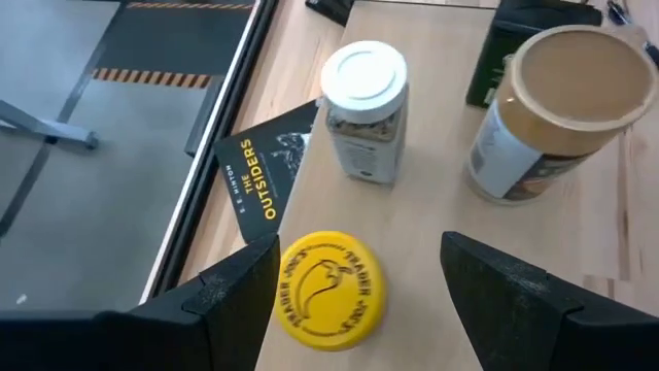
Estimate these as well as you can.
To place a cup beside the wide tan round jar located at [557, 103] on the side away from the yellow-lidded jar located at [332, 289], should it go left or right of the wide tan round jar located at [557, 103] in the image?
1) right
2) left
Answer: 1)
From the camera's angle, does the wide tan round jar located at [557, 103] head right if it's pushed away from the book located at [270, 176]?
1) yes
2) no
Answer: 1)
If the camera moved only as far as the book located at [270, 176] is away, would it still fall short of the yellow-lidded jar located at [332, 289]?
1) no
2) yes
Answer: 1)
